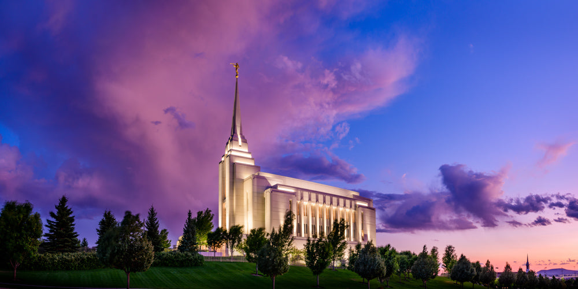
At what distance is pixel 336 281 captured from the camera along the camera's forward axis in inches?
2388

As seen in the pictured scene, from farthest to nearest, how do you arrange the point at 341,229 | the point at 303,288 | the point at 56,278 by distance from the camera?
the point at 341,229 → the point at 303,288 → the point at 56,278

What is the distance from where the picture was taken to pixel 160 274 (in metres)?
51.0

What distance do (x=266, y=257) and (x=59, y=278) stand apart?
69.9 ft

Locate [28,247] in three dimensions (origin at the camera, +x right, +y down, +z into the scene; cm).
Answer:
(-2645, 1046, 4347)

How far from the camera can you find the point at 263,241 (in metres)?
61.3

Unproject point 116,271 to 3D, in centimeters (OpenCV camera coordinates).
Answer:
(-1989, 1469, 4944)

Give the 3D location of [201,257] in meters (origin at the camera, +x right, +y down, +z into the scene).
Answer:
(-12.35, 15.94, 60.50)

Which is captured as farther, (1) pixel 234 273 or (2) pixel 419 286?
(2) pixel 419 286

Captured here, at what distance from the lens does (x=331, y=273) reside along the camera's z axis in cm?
6912

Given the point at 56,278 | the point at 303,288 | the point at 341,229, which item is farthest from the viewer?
the point at 341,229

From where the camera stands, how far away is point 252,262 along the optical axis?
66312mm

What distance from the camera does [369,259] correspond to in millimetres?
54312

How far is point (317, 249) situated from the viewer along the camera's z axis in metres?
55.5

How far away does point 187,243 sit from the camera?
6375 centimetres

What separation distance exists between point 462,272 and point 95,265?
59.7 metres

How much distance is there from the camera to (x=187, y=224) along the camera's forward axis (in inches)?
2753

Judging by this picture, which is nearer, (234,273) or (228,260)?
(234,273)

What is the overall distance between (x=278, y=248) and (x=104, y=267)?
21.5 meters

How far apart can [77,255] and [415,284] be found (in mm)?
53714

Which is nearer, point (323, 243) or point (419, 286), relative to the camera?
point (323, 243)

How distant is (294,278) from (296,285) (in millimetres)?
4598

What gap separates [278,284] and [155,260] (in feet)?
54.5
